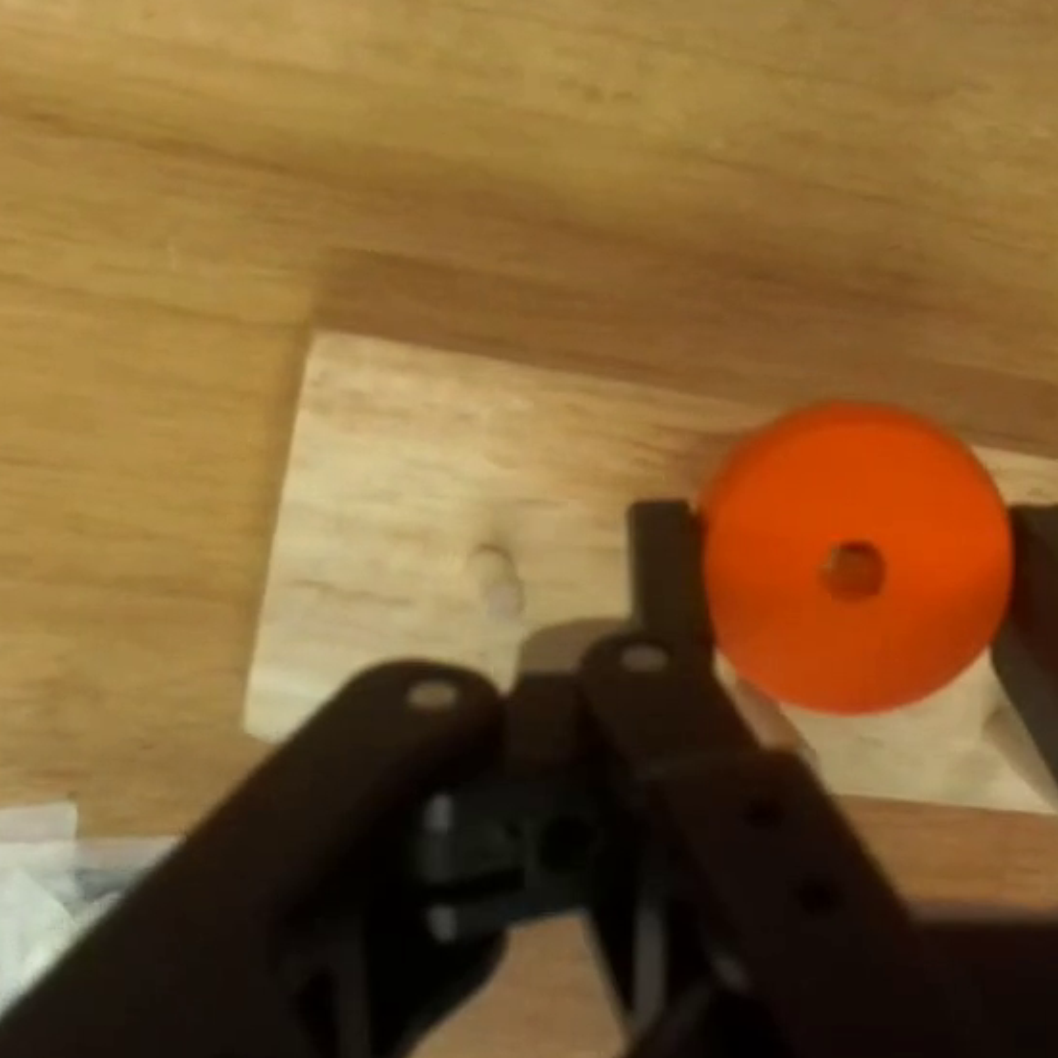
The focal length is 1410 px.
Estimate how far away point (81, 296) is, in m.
0.17
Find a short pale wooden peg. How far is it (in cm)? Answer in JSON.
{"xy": [500, 582], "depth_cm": 17.6}
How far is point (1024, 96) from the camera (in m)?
0.19
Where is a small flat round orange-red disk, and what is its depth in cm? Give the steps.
Location: (836, 504)
Edges: (850, 405), (864, 713)
Apparent size = √((864 − 850)² + (713 − 405)²) = 308 px
Actual size ≈ 3.5 cm
Distance = focal length × actual size / apparent size = 1410 × 3.5 / 308 = 16.0 cm
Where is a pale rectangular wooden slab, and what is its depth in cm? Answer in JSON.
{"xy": [394, 484], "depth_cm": 17.2}
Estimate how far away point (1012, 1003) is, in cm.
8.8
